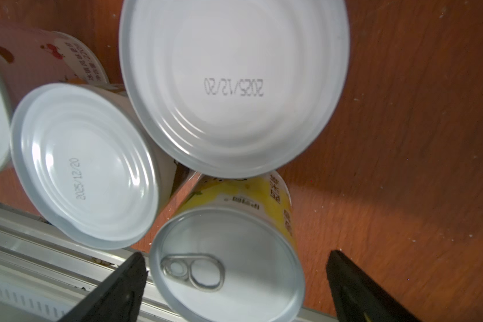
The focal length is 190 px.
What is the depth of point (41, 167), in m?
0.092
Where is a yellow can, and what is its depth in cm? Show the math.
Location: (228, 270)
Endpoints: (149, 260), (295, 248)
Span in the image = √((295 − 149)² + (260 − 248)²) = 146 px
True span ≈ 7.1 cm
Depth = focal length × true span ÷ span in the image = 190 × 7.1 ÷ 146 = 9.2 cm
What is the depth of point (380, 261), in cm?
14.4
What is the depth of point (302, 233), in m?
0.149
